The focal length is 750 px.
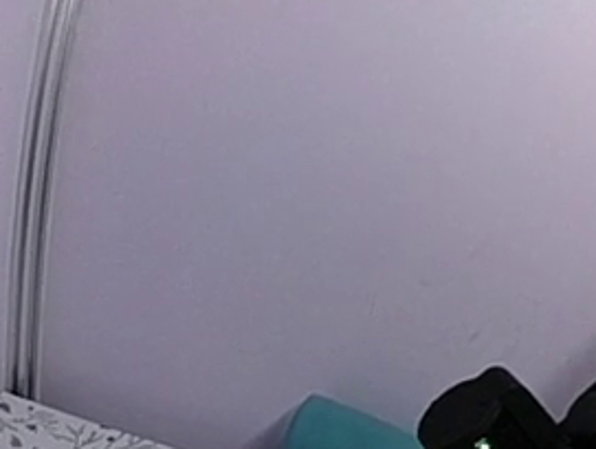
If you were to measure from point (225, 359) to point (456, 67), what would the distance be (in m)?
0.403

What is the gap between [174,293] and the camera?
84.6cm

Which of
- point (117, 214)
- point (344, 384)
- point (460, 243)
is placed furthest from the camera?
point (117, 214)

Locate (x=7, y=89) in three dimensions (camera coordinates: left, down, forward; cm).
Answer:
(33.5, -16.1, 82.0)

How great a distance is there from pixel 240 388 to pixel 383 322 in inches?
7.26

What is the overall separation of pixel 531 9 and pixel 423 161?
188 millimetres

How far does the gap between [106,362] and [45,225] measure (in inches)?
7.19

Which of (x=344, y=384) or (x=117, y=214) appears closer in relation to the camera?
(x=344, y=384)

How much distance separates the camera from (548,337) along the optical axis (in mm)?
716

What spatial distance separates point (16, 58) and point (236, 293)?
1.232 feet

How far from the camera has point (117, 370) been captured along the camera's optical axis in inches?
34.67

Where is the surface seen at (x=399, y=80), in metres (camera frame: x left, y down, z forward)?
(-0.099, -0.146, 0.745)

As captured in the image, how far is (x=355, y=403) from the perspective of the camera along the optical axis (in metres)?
0.786

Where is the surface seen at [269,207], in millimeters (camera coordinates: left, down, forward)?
(30, -18, 801)

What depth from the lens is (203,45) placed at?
2.662 feet

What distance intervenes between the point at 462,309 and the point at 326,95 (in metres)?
0.260

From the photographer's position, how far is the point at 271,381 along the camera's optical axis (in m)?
0.816

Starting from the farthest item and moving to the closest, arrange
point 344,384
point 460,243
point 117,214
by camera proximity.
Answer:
point 117,214 > point 344,384 > point 460,243

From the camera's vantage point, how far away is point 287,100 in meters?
0.785

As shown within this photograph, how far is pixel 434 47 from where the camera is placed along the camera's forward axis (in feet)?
2.401

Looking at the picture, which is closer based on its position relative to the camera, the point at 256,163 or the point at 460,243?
the point at 460,243

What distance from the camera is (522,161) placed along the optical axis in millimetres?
712
